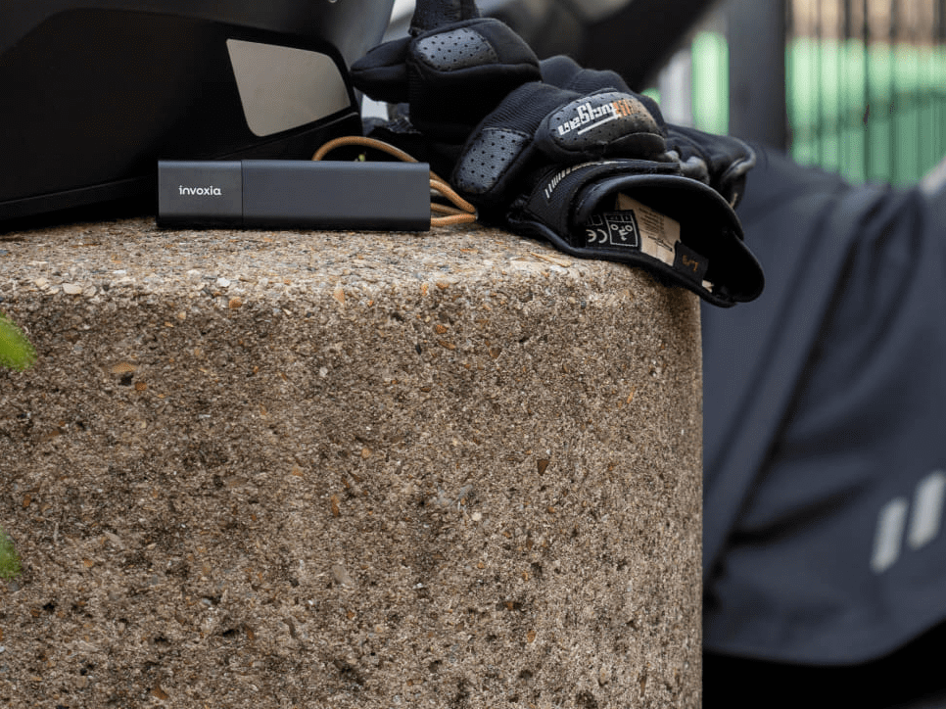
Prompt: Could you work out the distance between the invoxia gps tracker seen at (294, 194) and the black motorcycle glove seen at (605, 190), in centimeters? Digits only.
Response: 12.7

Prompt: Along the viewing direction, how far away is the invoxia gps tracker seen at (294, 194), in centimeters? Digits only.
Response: 95.1

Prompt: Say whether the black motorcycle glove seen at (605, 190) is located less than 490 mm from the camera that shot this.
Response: no

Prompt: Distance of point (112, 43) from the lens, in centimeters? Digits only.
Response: 95.1

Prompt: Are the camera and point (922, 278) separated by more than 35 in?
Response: yes

